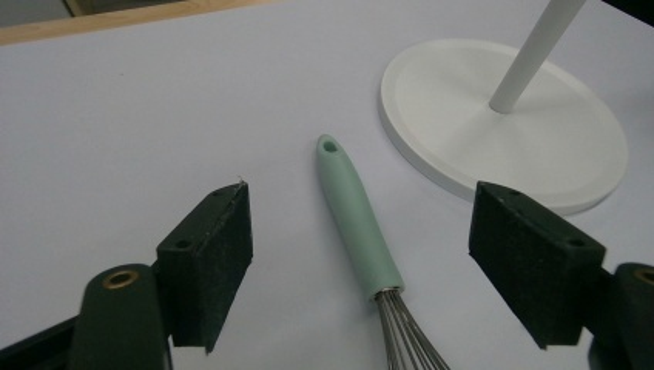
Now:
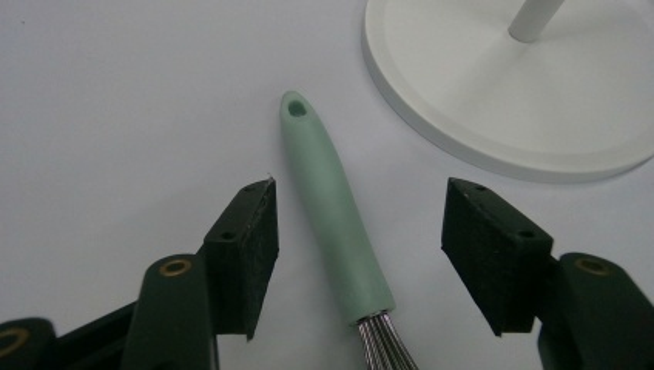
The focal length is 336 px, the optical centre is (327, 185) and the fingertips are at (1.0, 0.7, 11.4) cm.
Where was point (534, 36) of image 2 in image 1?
[509, 108]
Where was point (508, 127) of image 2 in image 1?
[491, 172]
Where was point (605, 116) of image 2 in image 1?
[565, 168]
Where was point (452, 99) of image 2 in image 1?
[449, 149]
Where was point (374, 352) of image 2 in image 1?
[394, 329]
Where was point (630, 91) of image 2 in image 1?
[582, 152]
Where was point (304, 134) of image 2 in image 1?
[337, 165]
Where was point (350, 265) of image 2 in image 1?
[371, 253]
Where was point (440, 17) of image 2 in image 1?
[437, 91]
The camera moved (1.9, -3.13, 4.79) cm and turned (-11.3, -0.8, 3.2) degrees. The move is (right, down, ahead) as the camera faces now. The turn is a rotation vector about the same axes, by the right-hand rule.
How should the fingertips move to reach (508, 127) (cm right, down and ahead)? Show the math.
In image 1: (491, 172)
Lens distortion: small
Without the rotation = (491, 172) rotated by (11.3, 0.8, -3.2) degrees = (499, 94)
Disparity in y = 94 - 127 = -33 px
Pixels from centre = 94 - 185 = -91 px
Depth = (focal length * move down - pixels from centre * move ahead) / disparity = (336 * (-3.13) - (-91) * 4.79) / (-33) = (-1051.68 - (-435.89)) / (-33) = -615.79 / (-33) = 18.7 cm
Right of the camera = (x - centre x) * depth / focal length = (508 - 327) * 18.7 / 336 = 10.1 cm
Down from the camera = (y - centre y) * depth / focal length = (127 - 185) * 18.7 / 336 = -3.2 cm
From the fingertips = (right, down, depth) - fingertips = (10.1, -3.2, 18.7) - (1.0, 0.7, 11.4) = (9.1, -3.9, 7.3) cm
Between the fingers? no
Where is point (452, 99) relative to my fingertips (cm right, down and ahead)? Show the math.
In image 1: (449, 149)
Lens distortion: small
Without the rotation = (449, 149) rotated by (11.3, 0.8, -3.2) degrees = (456, 72)
Disparity in y = 72 - 99 = -27 px
Pixels from centre = 72 - 185 = -113 px
Depth = (focal length * move down - pixels from centre * move ahead) / disparity = (336 * (-3.13) - (-113) * 4.79) / (-27) = (-1051.68 - (-541.27)) / (-27) = -510.41 / (-27) = 18.9 cm
Right of the camera = (x - centre x) * depth / focal length = (452 - 327) * 18.9 / 336 = 7.0 cm
Down from the camera = (y - centre y) * depth / focal length = (99 - 185) * 18.9 / 336 = -4.8 cm
From the fingertips = (right, down, depth) - fingertips = (7.0, -4.8, 18.9) - (1.0, 0.7, 11.4) = (6.0, -5.5, 7.5) cm
Between the fingers? no
